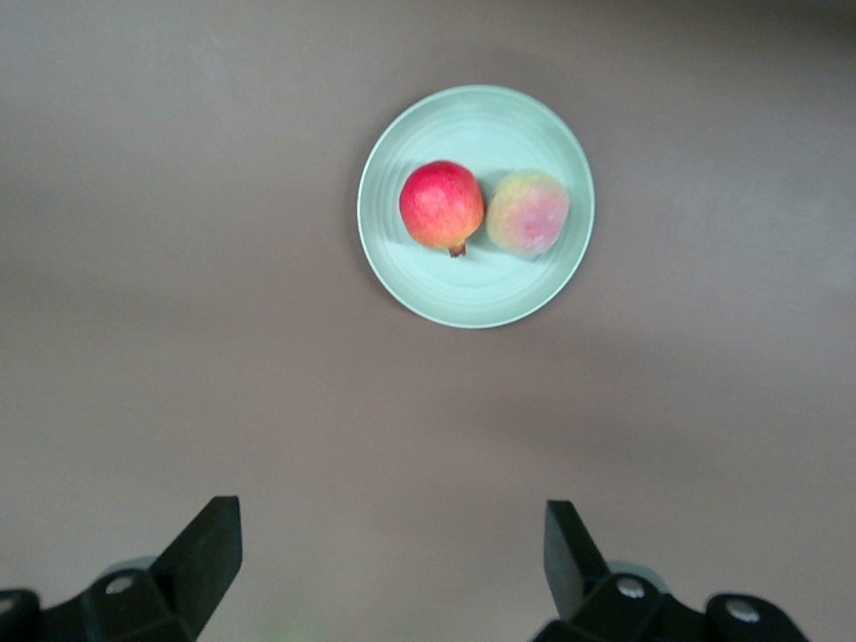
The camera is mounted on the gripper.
Width of the fruit @ <442, 203> please.
Somewhere near 7.6 centimetres.
Where along the depth axis is the green plate @ <495, 130>, counting from the camera?
49.2 centimetres.
Let's figure out how wide the green plate @ <495, 130> is.
Just about 22.7 centimetres.
Can you measure the fruit @ <442, 203> to the green plate @ <495, 130>?
It's about 11.3 centimetres.
